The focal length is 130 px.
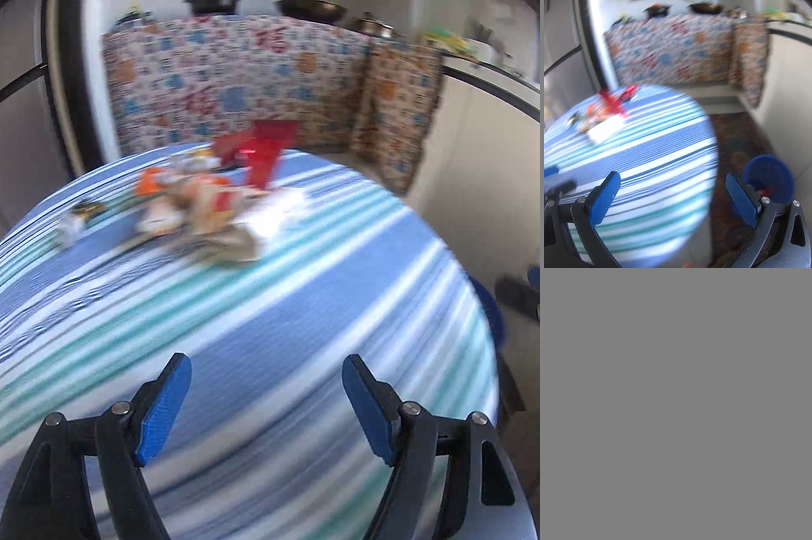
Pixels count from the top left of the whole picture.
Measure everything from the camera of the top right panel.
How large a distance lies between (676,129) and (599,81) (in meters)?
0.941

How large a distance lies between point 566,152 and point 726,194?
0.715 metres

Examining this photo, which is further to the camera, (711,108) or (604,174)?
(711,108)

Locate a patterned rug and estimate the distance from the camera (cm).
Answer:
[735,140], 84.6 cm

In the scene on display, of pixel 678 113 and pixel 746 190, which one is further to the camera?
pixel 678 113

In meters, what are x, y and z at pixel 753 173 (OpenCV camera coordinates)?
(0.356, 0.183, 0.503)

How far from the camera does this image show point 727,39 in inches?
27.84

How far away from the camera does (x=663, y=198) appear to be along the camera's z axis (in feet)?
0.568

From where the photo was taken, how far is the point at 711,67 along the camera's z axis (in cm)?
88.4

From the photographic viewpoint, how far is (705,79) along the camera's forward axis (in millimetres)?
963

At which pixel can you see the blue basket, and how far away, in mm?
[770,177], 462 mm

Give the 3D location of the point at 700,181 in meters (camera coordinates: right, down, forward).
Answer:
(0.037, 0.076, 0.191)

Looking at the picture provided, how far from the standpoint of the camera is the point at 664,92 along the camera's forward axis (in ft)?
1.375

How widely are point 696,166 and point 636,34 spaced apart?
3.097ft

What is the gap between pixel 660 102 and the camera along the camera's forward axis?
1.211 feet

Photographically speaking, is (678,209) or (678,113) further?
(678,113)

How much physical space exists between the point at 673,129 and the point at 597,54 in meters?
0.920

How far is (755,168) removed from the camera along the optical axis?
47.8 centimetres

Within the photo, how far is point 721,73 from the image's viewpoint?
0.921 meters
